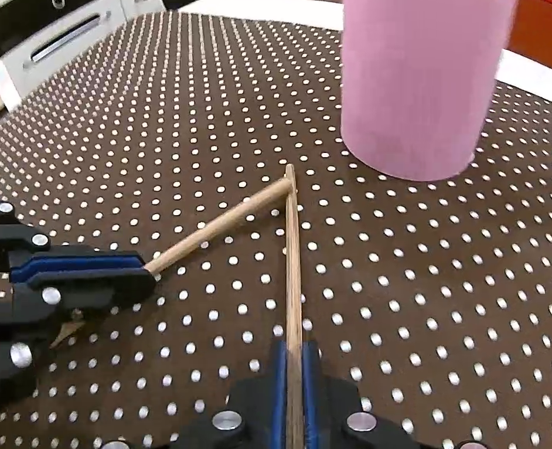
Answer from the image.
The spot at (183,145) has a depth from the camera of 21.6 centimeters.
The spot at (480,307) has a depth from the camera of 13.2 centimeters.
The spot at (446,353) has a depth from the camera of 12.1 centimeters.
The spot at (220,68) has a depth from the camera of 27.9 centimeters.
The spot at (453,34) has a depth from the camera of 11.6 centimeters.
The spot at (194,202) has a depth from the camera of 18.4 centimeters.
